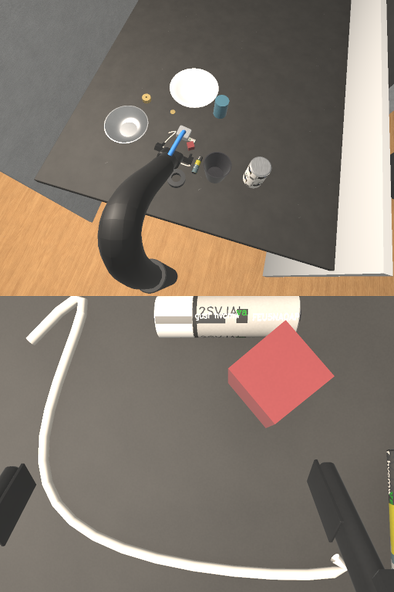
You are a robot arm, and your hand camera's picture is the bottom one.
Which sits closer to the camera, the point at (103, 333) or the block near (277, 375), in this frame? block near (277, 375)
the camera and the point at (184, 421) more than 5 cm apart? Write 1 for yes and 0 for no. 1
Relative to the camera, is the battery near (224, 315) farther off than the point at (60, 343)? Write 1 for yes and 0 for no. 0
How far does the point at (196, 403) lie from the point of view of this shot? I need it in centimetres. 11.7
